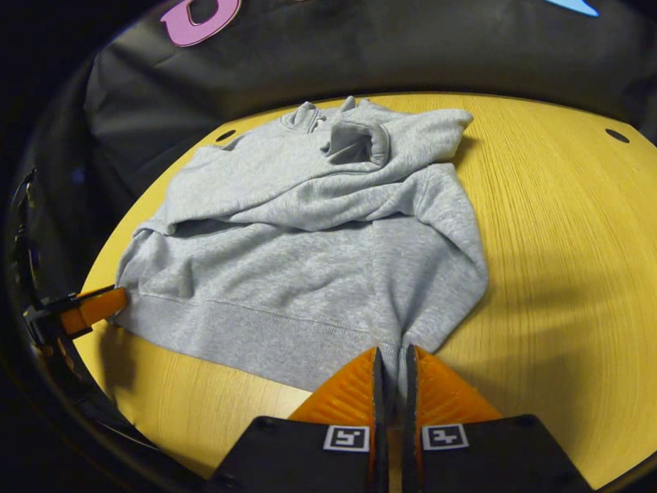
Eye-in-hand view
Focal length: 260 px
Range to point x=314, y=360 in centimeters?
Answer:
14.8
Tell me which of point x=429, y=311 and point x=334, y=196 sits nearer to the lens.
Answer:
point x=429, y=311
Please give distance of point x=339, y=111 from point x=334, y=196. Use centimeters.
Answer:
24.5
